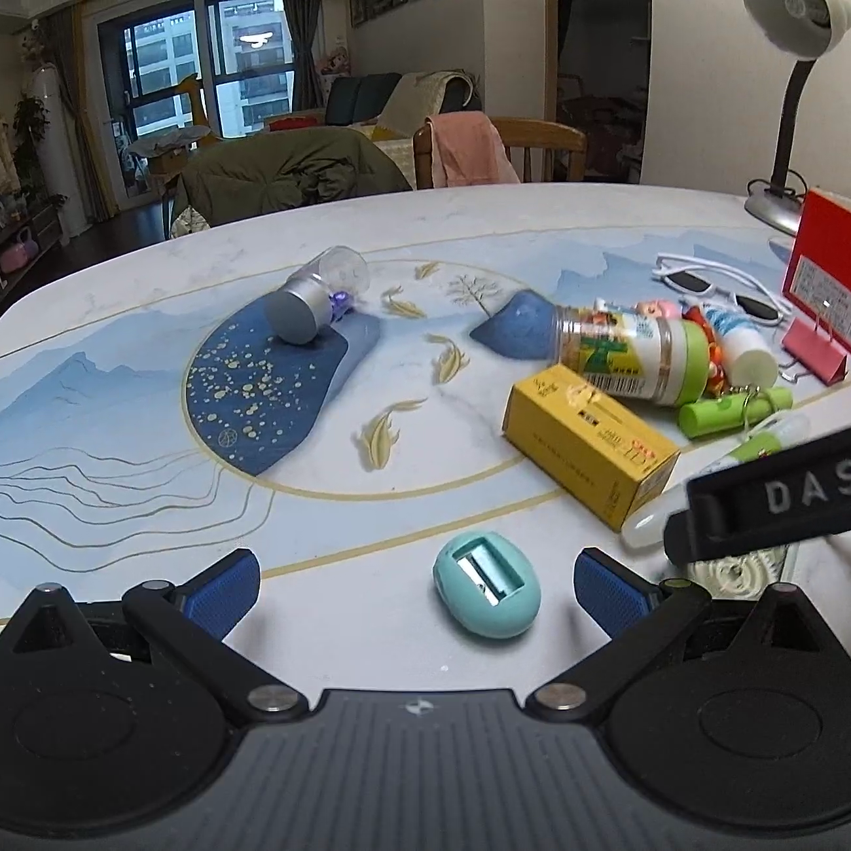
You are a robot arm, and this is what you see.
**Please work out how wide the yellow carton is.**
~4.3 cm

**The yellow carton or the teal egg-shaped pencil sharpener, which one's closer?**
the teal egg-shaped pencil sharpener

